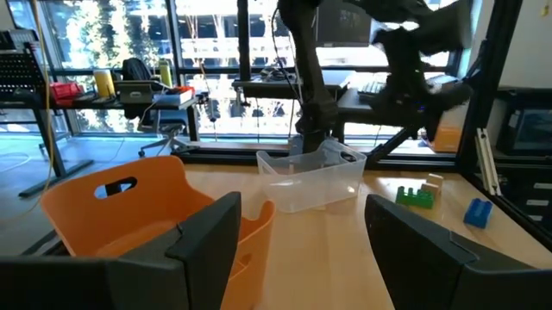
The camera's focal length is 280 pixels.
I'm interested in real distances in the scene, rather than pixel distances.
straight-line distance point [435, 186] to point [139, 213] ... 0.56 m
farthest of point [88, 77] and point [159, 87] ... point [88, 77]
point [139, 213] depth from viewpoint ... 0.45 m
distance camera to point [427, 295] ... 0.07 m
